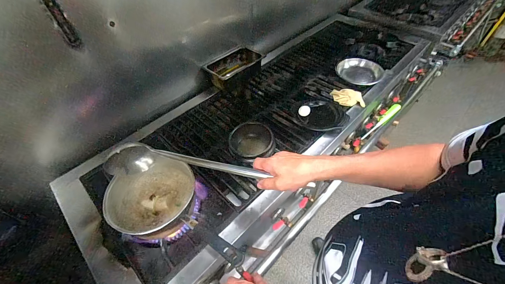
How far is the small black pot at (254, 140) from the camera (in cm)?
82.4
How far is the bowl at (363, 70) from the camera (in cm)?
109.7
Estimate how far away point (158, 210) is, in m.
0.635
